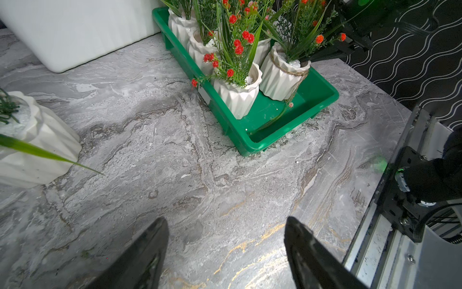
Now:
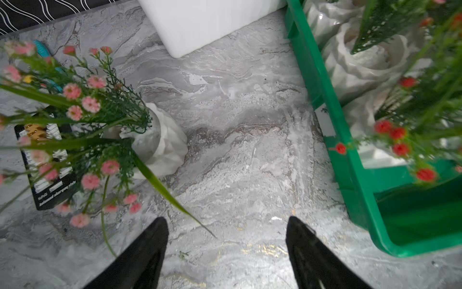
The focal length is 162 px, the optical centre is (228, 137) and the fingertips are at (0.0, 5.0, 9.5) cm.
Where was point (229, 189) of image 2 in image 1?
[135, 167]
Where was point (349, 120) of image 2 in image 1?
[212, 82]
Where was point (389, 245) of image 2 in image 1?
[252, 144]
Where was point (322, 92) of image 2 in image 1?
[191, 70]
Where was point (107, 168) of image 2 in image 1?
out of view
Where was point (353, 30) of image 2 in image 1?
[198, 31]
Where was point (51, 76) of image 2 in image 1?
out of view
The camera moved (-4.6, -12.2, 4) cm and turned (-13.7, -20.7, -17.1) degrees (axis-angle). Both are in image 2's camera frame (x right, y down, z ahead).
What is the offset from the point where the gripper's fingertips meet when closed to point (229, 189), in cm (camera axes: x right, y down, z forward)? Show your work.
In image 1: (135, 167)
Lens distortion: small
Without the rotation = (135, 167) rotated by (13.7, 20.7, 17.1) degrees = (203, 110)
Disparity in y = 110 - 189 = -79 px
Pixels from centre = 110 - 137 = -27 px
Depth = (focal length × move down - pixels from centre × move ahead) / disparity = (162 × (-12.2) - (-27) × 4) / (-79) = (-1976.4 - (-108)) / (-79) = -1868.4 / (-79) = 23.7 cm
Right of the camera ≈ 0.2 cm
Down from the camera ≈ 7.2 cm
Offset = (right, down, depth) - fingertips = (0.2, 7.2, 23.7) - (0.0, 5.0, 9.5) = (0.2, 2.2, 14.2) cm
Is that point where the fingertips would close? no
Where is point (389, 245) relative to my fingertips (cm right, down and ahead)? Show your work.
In image 1: (252, 144)
Lens distortion: small
Without the rotation = (252, 144) rotated by (13.7, 20.7, 17.1) degrees = (321, 121)
Disparity in y = 121 - 245 = -124 px
Pixels from centre = 121 - 137 = -16 px
Depth = (focal length × move down - pixels from centre × move ahead) / disparity = (162 × (-12.2) - (-16) × 4) / (-124) = (-1976.4 - (-64)) / (-124) = -1912.4 / (-124) = 15.4 cm
Right of the camera ≈ 15.4 cm
Down from the camera ≈ 9.6 cm
Offset = (right, down, depth) - fingertips = (15.4, 9.6, 15.4) - (0.0, 5.0, 9.5) = (15.4, 4.6, 5.9) cm
Is that point where the fingertips would close? no
